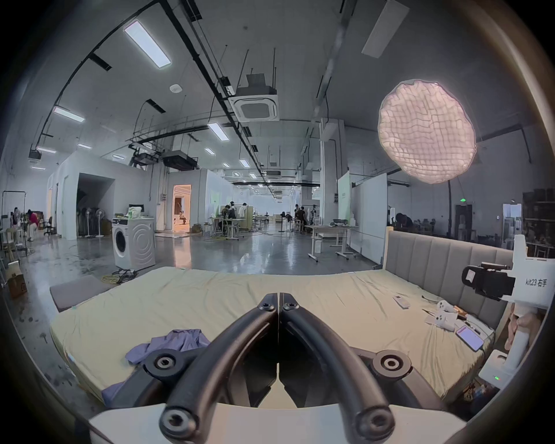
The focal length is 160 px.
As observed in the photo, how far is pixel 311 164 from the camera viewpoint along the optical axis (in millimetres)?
7323

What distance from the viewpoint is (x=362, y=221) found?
11.951 feet

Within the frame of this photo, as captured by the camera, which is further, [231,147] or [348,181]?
[231,147]

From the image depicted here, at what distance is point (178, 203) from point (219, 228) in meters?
2.51

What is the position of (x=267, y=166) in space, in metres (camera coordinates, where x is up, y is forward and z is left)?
(2.869, 8.095, 0.523)

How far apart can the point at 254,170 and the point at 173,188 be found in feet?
13.28

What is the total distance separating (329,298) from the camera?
834 millimetres

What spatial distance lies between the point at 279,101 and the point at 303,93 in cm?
96.7

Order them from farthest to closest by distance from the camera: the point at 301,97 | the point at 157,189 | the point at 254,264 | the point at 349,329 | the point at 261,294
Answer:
the point at 157,189 → the point at 301,97 → the point at 254,264 → the point at 261,294 → the point at 349,329

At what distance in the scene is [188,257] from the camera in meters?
3.22

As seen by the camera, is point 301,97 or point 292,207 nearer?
point 301,97

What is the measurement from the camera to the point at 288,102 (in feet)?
16.35

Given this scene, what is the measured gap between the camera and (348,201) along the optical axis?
3.96 meters

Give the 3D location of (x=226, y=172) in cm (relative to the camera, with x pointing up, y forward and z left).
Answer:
(249.7, 767.6, 255.7)

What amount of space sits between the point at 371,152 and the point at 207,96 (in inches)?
289.84

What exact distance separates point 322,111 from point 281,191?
3955 millimetres

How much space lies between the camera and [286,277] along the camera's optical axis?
1.19 metres

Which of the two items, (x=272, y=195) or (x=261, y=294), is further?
(x=272, y=195)

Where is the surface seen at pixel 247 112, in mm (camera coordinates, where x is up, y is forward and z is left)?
(2481, 3146, 694)

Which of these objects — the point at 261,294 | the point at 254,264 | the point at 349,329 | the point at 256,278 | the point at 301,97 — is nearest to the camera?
the point at 349,329

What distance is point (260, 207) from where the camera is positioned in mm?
7603

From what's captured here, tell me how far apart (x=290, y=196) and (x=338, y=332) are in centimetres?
726.1

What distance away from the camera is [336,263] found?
3.07 m
